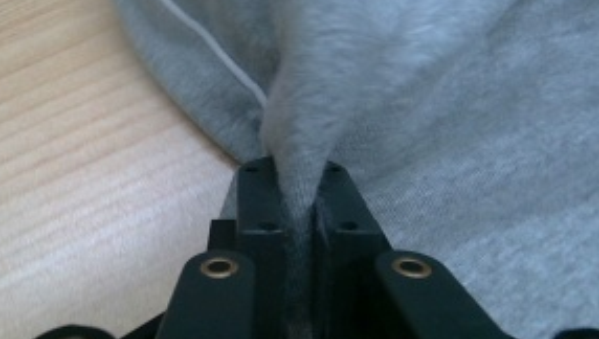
What's the z-distance of pixel (x=413, y=300) from the camera? I need it in millimetres. Answer in JSON.
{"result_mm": 65}
If I'm looking through this camera, how far away is pixel (x=422, y=76)? I need it in millimetres. Answer in JSON.
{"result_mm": 131}
How far is pixel (x=118, y=189) from me, looking through this camera? I need it in millimetres. Answer in JSON.
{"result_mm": 123}
Depth reading at pixel (x=403, y=187)? I need it in millimetres. Answer in JSON.
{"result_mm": 115}
